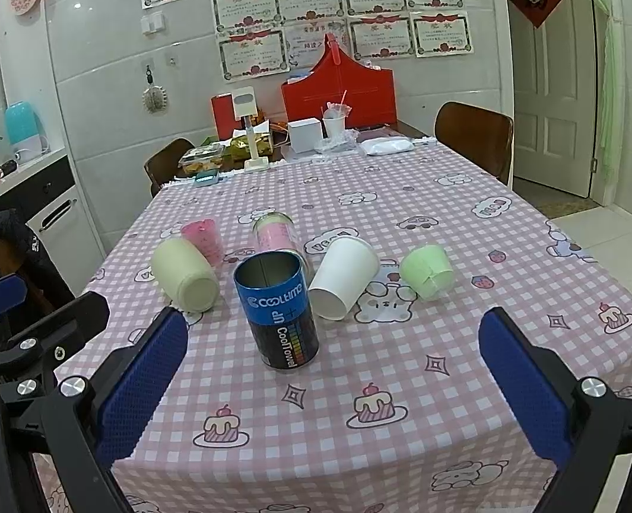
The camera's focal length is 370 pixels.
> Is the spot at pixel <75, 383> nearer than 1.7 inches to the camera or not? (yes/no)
no
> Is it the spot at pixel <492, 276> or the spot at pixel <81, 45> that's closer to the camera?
Should be the spot at pixel <492, 276>.
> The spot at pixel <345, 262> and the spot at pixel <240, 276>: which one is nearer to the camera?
The spot at pixel <240, 276> is closer to the camera.
